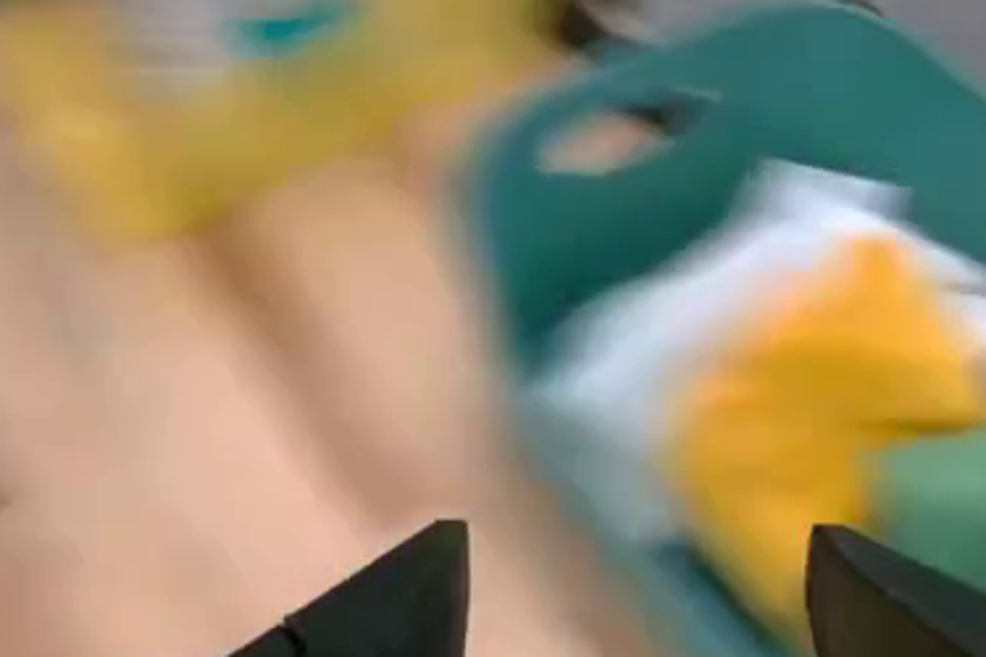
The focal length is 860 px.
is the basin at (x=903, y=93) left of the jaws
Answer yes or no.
No.
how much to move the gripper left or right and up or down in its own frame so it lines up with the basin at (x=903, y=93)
Move 11.1 centimeters right and 5.6 centimeters up.
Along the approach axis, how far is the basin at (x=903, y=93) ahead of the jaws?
22.9 centimeters more.
